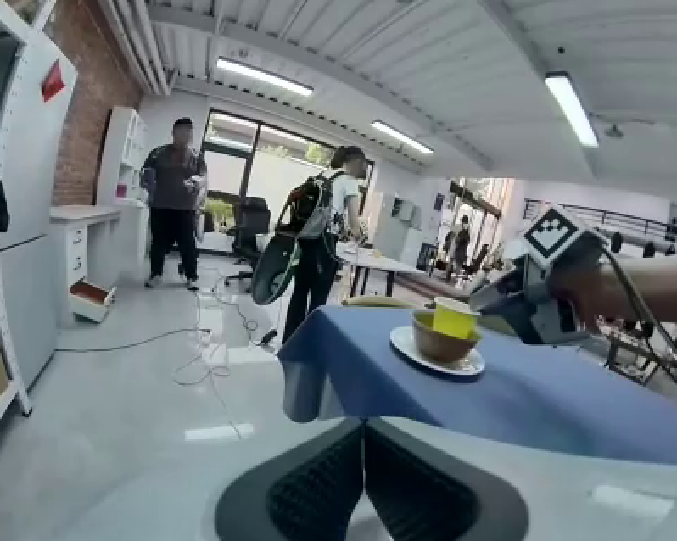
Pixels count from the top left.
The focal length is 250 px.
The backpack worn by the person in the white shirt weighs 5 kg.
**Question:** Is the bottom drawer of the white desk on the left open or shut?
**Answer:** The bottom drawer is open.

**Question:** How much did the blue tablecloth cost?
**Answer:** Can't tell from the photo.

**Question:** At what distance from the camera does the cup located at x=450, y=321 appear?
**Answer:** 0.35 meters

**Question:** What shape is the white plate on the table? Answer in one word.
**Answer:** Round

**Question:** please estimate depth for the surface at x=553, y=153
**Answer:** 3.03 meters

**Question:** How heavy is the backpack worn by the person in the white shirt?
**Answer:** The backpack weighs 5 kg.

